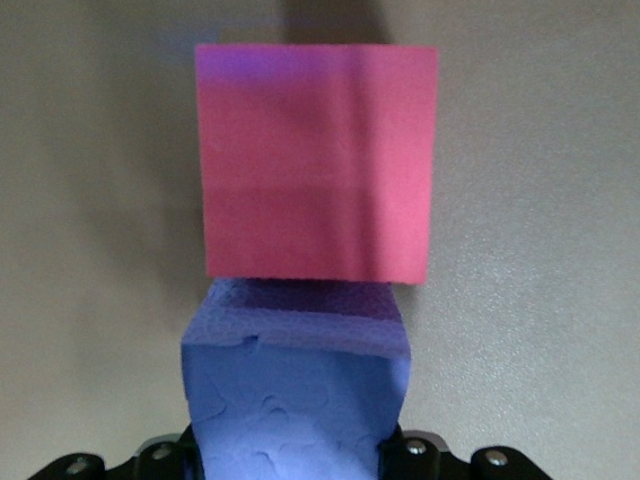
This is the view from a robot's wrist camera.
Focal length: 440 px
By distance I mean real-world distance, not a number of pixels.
- line length the spot at pixel column 421, row 246 to the spot at pixel column 385, row 251: 0.9 cm
- distance camera to the spot at pixel column 309, row 189: 10.9 cm
- the spot at pixel column 298, row 275-the spot at pixel column 255, row 38 closer to camera: The spot at pixel column 298, row 275
- camera depth of the spot at pixel column 421, row 246: 11.0 cm
- camera-to-spot at pixel column 412, row 90 distance: 10.3 cm
